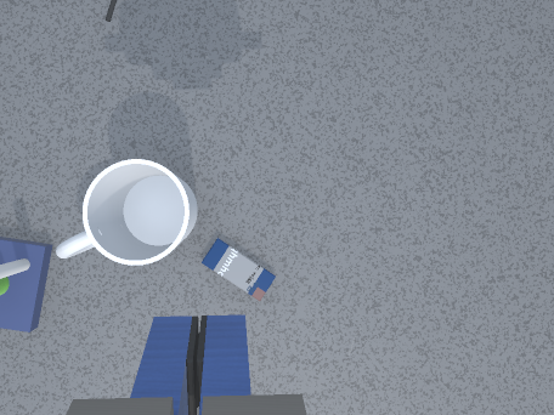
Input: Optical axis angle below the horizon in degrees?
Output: 83
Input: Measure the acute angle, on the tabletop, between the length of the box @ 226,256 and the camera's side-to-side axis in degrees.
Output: 33
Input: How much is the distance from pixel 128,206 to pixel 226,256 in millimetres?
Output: 94
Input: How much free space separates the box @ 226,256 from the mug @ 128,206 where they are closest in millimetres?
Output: 22
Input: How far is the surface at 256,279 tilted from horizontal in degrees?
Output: 0
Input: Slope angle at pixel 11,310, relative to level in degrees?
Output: 0
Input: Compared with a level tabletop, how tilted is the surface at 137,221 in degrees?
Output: 0
